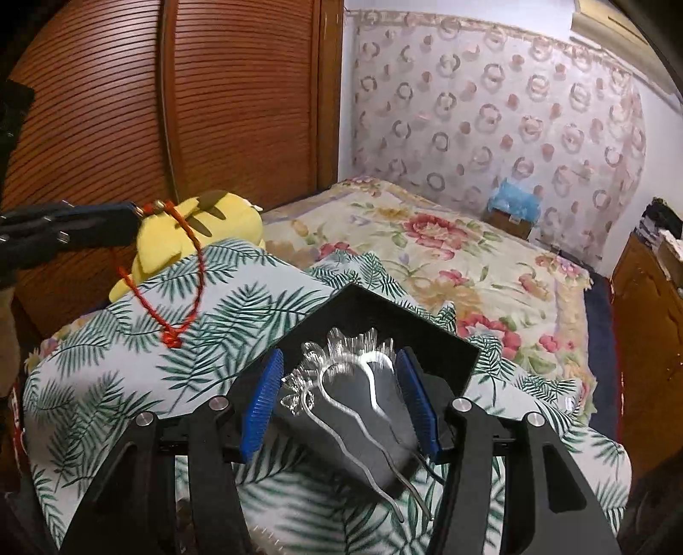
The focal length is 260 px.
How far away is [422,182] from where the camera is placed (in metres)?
1.853

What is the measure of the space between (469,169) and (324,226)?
4.349 feet

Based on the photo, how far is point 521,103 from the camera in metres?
1.084

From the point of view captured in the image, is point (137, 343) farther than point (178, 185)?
No

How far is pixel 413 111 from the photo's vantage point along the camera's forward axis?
1.566 meters

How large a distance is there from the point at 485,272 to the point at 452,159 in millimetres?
1218

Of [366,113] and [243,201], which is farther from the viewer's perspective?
[366,113]

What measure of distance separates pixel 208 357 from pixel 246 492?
0.446 ft

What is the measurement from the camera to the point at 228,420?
0.071 meters

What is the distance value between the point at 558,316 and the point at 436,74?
5.632 feet

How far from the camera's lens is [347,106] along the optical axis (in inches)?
70.49

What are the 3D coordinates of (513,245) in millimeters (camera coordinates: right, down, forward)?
(769, -191, 974)

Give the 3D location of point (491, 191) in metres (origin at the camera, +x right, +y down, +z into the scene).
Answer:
(1.089, -0.692, 1.573)

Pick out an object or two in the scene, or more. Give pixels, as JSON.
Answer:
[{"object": "red cord bracelet", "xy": [171, 273]}, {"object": "silver hairpin", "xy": [345, 358]}]

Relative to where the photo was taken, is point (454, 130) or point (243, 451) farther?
point (454, 130)

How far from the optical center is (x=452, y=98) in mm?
1350

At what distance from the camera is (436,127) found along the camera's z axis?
1.546 meters

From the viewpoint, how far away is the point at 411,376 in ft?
0.316
